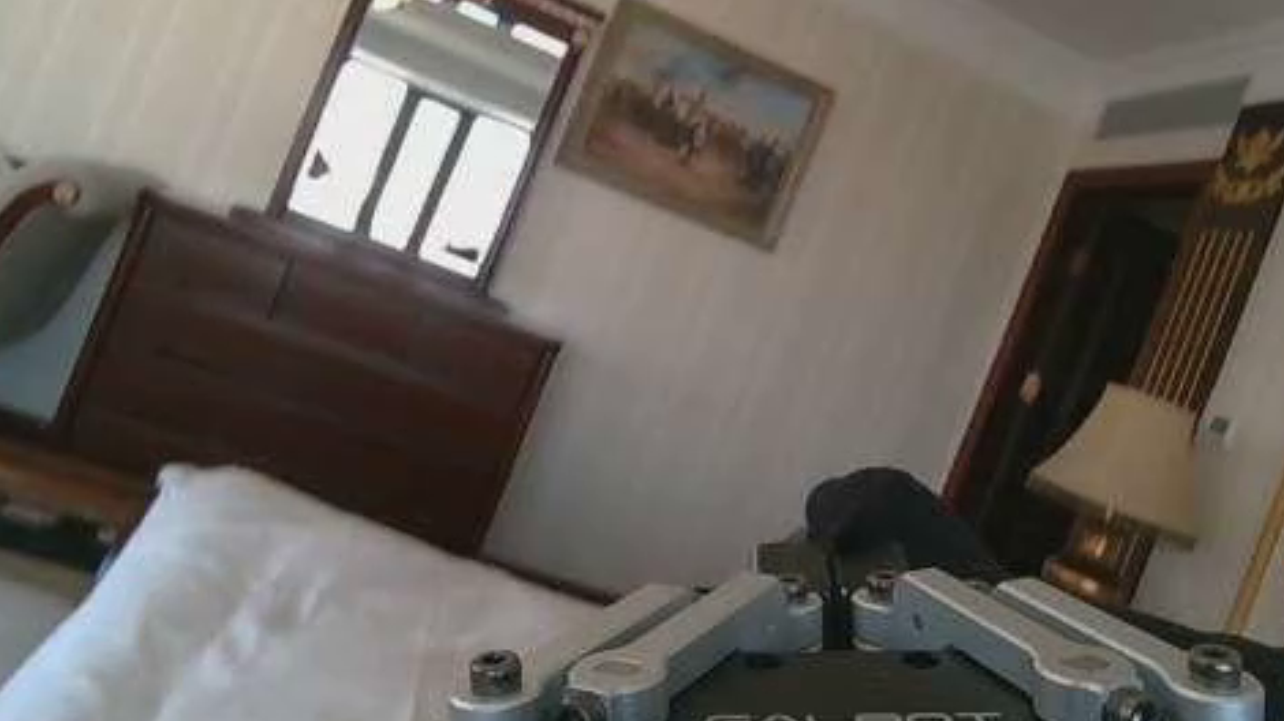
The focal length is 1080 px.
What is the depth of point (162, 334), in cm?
278.8
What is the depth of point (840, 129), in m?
3.748
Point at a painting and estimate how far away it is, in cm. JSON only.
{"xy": [698, 126], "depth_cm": 360.2}
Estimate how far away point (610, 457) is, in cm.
361.5
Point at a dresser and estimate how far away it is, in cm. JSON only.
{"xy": [255, 340], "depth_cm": 285.0}
